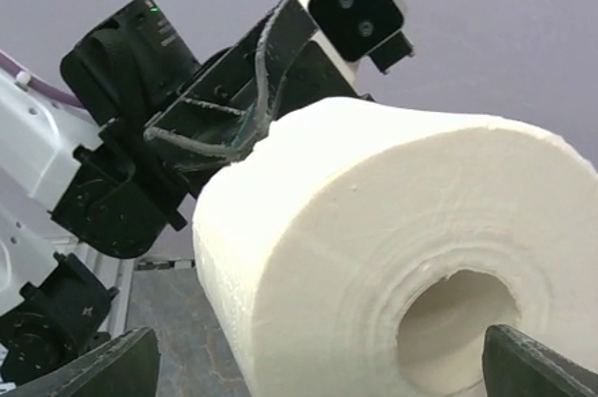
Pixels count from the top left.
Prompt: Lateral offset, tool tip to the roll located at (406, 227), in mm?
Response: Right by 19 mm

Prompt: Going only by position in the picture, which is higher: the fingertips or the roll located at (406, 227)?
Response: The roll located at (406, 227)

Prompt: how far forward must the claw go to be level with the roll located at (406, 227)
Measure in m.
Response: 0.010 m

